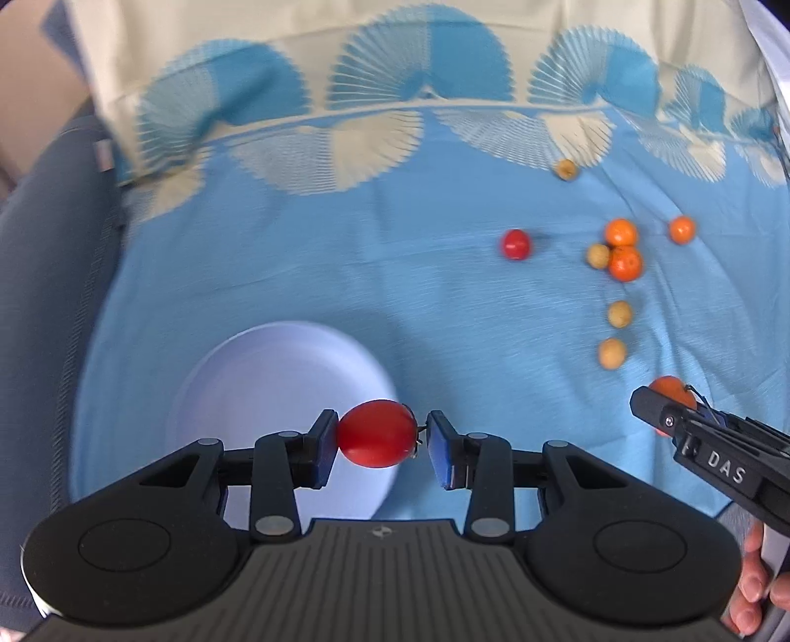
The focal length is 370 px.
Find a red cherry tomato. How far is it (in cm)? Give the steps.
Position in the image: (377, 433)
Opposite edges: (377, 399), (377, 468)
Apparent size = 468 − 399 = 69 px
Real size ≈ 2.7 cm
Depth = focal length × real size / apparent size = 370 × 2.7 / 69 = 14.5 cm
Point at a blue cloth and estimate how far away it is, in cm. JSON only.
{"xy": [345, 257], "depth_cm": 36.3}
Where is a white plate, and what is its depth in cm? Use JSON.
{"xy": [256, 376], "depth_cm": 30.7}
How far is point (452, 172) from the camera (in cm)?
40.5
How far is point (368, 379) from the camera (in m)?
0.288
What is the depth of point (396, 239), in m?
0.368
